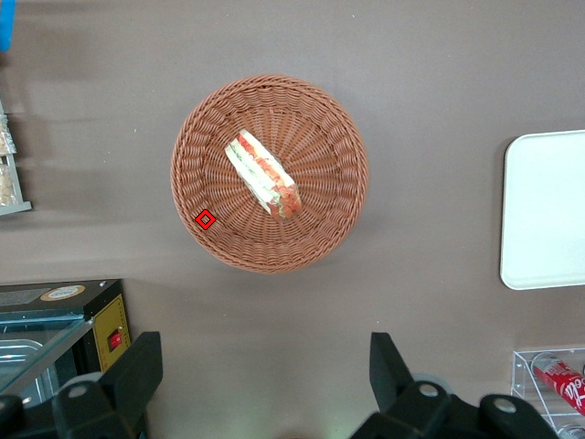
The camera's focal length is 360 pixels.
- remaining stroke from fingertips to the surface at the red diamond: 40.3 centimetres.
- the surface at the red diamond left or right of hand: Left.
